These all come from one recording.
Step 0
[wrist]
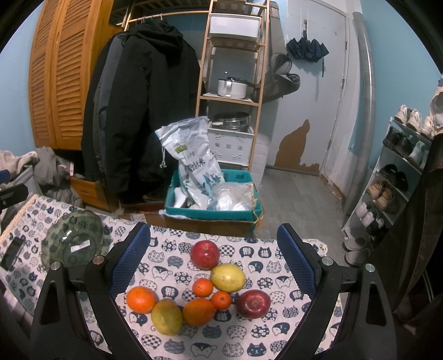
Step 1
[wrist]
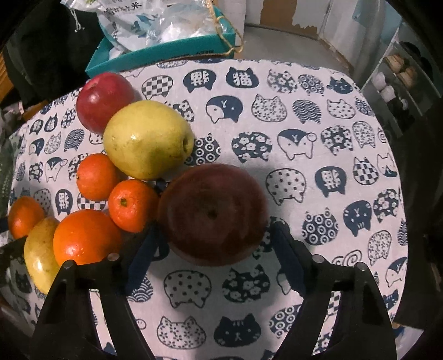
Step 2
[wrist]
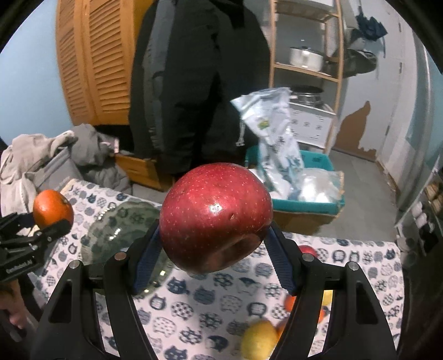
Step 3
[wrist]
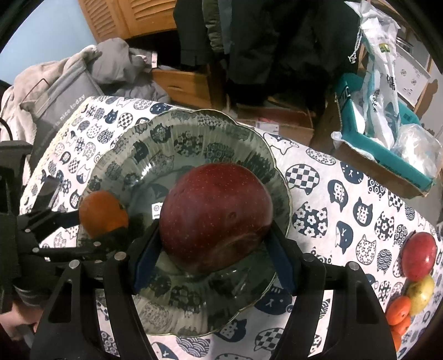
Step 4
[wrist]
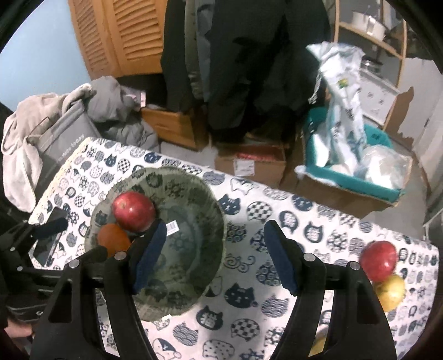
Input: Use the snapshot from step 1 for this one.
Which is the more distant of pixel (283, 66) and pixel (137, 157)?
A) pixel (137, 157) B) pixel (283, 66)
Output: B)
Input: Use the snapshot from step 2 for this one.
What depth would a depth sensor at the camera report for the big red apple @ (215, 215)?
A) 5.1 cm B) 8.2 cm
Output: B)
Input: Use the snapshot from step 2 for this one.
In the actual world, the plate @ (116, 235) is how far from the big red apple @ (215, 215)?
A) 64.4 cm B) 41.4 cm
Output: B)
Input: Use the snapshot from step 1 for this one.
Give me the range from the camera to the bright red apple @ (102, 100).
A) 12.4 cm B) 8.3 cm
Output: A)
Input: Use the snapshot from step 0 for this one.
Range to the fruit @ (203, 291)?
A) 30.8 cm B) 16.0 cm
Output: A)
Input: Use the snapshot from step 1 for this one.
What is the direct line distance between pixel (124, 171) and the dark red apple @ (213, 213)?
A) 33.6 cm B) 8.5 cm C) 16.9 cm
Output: B)
